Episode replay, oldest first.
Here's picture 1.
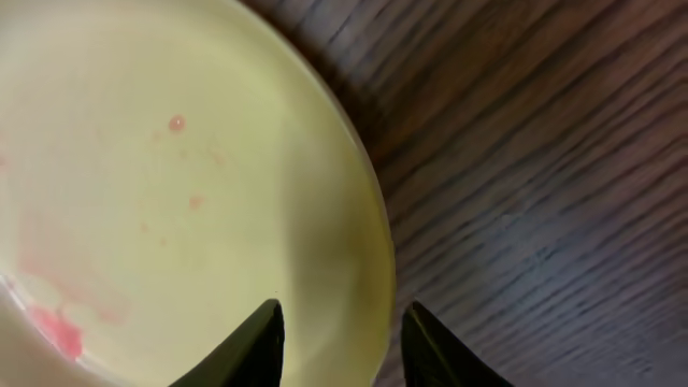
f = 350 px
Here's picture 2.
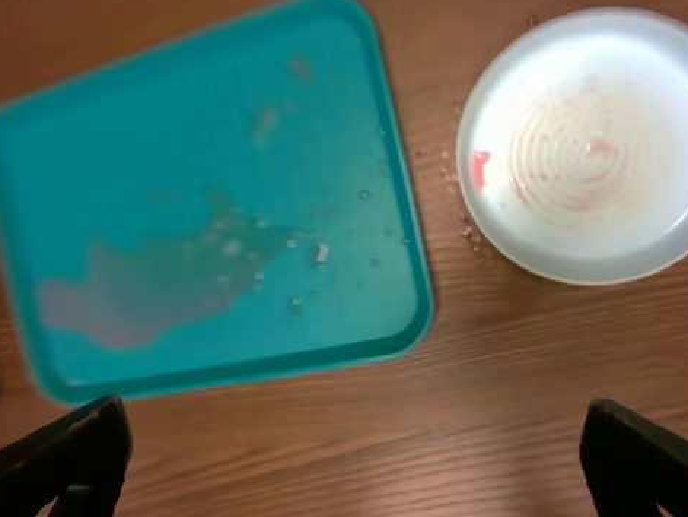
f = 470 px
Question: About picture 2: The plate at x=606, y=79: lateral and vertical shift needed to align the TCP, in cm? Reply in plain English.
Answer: 18.3cm right and 4.3cm up to line up with the plate at x=606, y=79.

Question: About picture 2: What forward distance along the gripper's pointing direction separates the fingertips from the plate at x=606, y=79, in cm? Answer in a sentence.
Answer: It's 29.3cm.

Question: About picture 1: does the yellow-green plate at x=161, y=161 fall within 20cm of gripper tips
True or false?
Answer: true

